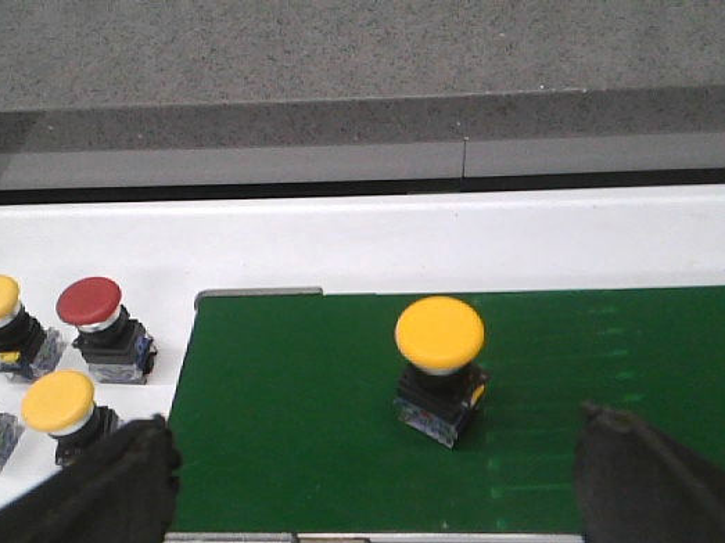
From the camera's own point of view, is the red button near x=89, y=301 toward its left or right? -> Left.
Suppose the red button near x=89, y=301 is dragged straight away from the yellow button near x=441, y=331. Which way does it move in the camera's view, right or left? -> Left.
